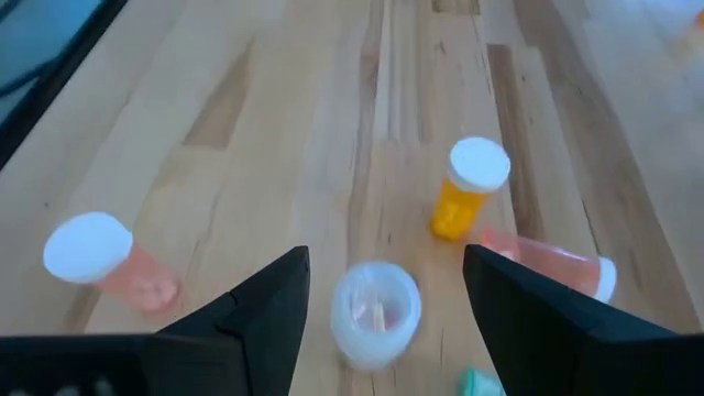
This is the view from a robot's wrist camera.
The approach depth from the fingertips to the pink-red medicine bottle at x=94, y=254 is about 19 millimetres.
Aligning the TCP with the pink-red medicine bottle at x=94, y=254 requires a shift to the left.
